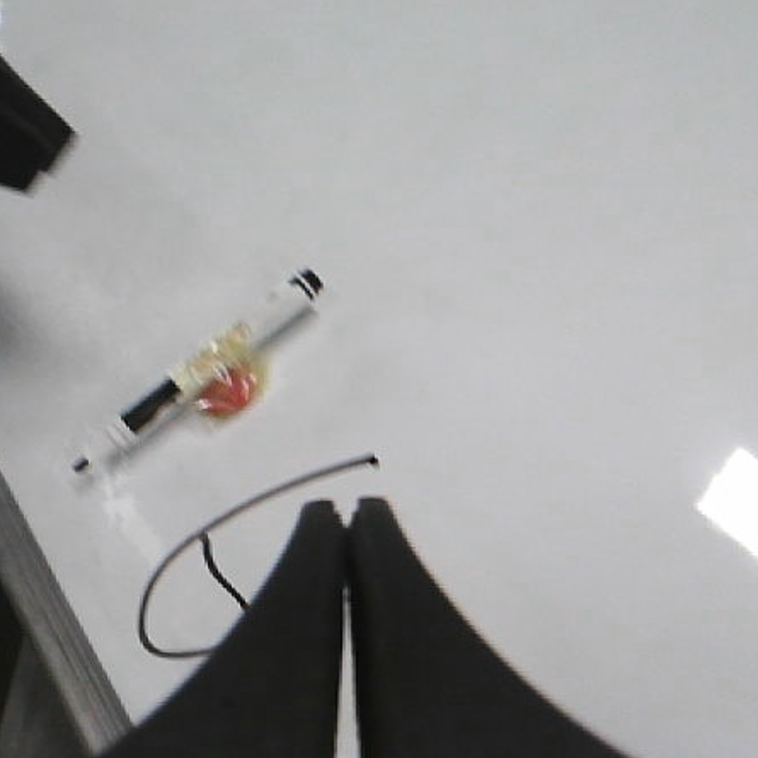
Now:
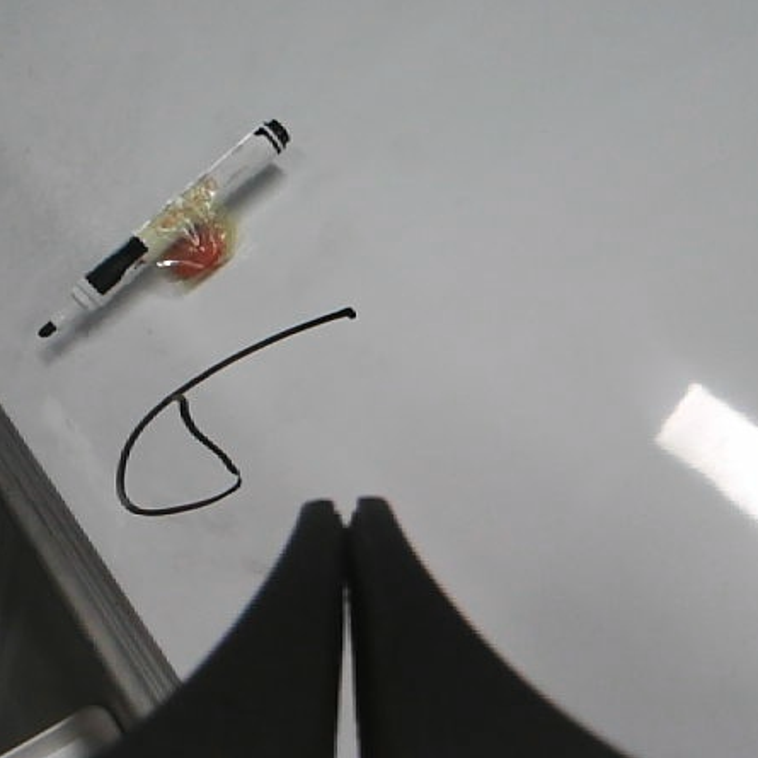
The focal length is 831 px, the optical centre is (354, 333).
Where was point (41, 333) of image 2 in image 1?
[77, 467]
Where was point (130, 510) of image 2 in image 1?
[149, 650]
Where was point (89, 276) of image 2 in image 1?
[124, 417]
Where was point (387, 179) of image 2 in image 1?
[411, 329]
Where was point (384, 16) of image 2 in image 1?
[415, 166]
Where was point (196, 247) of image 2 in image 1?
[229, 389]
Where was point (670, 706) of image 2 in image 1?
out of view
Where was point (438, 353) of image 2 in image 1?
[453, 512]
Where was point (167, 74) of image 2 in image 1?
[210, 210]
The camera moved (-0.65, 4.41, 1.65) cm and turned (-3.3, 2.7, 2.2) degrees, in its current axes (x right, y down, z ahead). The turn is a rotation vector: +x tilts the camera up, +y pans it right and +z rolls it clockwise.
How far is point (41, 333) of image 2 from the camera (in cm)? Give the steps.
Same point in image 1: (77, 467)
Lens distortion: small
Without the rotation = (77, 467) rotated by (3.3, -2.7, -2.2) degrees = (40, 431)
Disparity in y = 431 - 333 = 98 px
Pixels from centre = 431 - 333 = 98 px
Depth = (focal length × move down - pixels from centre × move ahead) / disparity = (831 × 4.41 - 98 × 1.65) / 98 = (3664.71 - 161.7) / 98 = 3503.01 / 98 = 35.7 cm
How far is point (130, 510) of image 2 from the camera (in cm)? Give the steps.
Same point in image 1: (149, 650)
Lens distortion: small
Without the rotation = (149, 650) rotated by (3.3, -2.7, -2.2) degrees = (123, 608)
Disparity in y = 608 - 510 = 98 px
Pixels from centre = 608 - 333 = 275 px
Depth = (focal length × move down - pixels from centre × move ahead) / disparity = (831 × 4.41 - 275 × 1.65) / 98 = (3664.71 - 453.75) / 98 = 3210.96 / 98 = 32.8 cm
